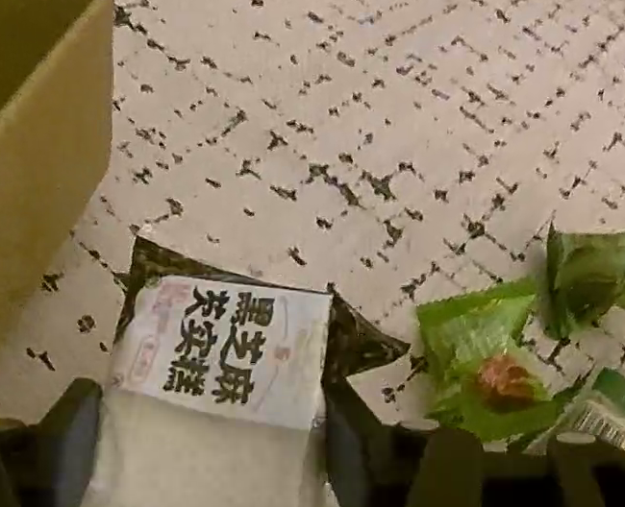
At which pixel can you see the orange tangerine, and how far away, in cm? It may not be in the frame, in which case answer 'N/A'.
N/A
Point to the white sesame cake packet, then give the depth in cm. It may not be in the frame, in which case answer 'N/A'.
<221, 398>, 13.2 cm
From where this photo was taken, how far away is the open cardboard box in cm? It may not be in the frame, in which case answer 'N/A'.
18.1 cm
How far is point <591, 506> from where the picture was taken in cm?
7.8 cm
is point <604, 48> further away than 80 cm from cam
No
